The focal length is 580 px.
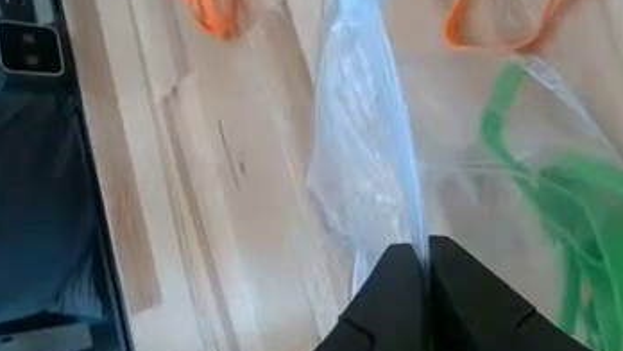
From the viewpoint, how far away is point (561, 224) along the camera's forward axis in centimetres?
19.3

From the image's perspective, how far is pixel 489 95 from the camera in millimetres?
211

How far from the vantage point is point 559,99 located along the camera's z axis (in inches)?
7.57

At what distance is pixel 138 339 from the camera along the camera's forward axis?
1.330 feet

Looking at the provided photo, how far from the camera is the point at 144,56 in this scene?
38.6 centimetres

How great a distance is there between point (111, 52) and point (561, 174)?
32.8 cm

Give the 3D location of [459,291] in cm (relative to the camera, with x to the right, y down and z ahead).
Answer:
(2.0, 1.6, 7.9)

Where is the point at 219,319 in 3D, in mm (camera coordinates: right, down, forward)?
(-52, 82, 338)

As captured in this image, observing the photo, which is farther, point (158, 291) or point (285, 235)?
point (158, 291)

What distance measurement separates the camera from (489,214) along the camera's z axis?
0.699 ft

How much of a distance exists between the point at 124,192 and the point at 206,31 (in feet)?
0.461

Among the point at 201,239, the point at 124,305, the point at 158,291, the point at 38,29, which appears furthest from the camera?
the point at 38,29

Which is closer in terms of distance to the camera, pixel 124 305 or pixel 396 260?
pixel 396 260

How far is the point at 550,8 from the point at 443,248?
0.438 ft

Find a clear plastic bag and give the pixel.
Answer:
[367,117]

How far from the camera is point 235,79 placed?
12.58 inches

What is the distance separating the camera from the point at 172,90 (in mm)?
363

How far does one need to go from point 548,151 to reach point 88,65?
1.167ft
